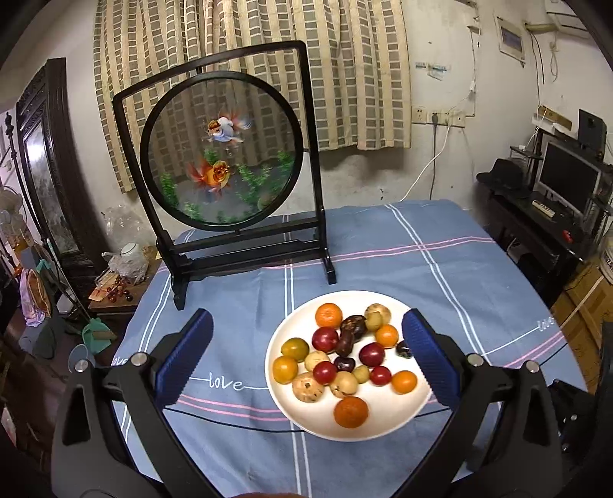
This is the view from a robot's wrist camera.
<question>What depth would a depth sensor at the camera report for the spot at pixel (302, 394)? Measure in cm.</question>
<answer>26.7 cm</answer>
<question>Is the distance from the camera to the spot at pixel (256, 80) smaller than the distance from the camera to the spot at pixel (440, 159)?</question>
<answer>yes</answer>
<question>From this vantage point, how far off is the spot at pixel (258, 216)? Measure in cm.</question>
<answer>44.7 cm</answer>
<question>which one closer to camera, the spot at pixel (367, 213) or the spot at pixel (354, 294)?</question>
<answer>the spot at pixel (354, 294)</answer>
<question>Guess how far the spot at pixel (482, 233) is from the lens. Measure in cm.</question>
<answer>51.1 cm</answer>
